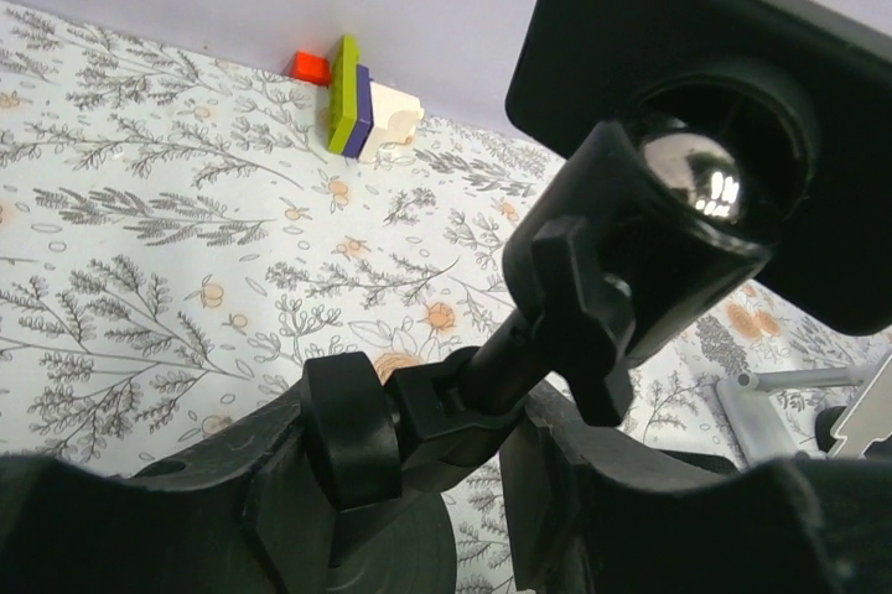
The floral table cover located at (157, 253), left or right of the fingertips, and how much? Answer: left 13.6 centimetres
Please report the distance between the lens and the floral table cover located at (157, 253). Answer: 26.2 centimetres
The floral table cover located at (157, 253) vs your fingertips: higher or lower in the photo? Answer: higher
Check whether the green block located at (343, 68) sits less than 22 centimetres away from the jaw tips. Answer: nope
